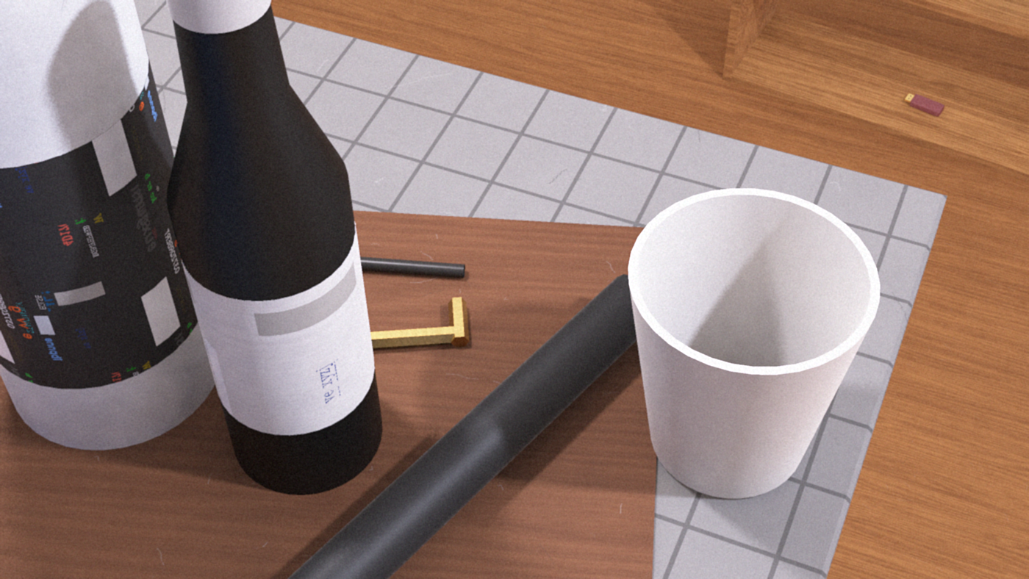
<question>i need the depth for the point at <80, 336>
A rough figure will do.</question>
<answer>~53 cm</answer>
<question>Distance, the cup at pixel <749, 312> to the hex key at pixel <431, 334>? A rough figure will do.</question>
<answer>~13 cm</answer>
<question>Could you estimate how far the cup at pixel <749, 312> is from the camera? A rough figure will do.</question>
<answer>~57 cm</answer>
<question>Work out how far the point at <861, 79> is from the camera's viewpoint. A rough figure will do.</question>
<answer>~201 cm</answer>
